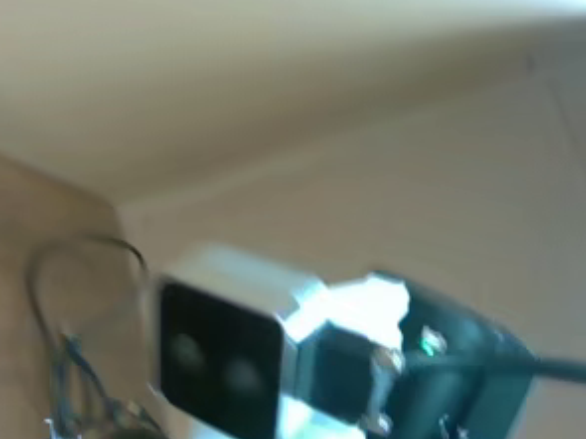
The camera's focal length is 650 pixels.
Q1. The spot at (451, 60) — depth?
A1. 85.0cm

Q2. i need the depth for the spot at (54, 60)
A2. 57.1cm

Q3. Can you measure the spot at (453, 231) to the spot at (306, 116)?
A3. 25.4cm

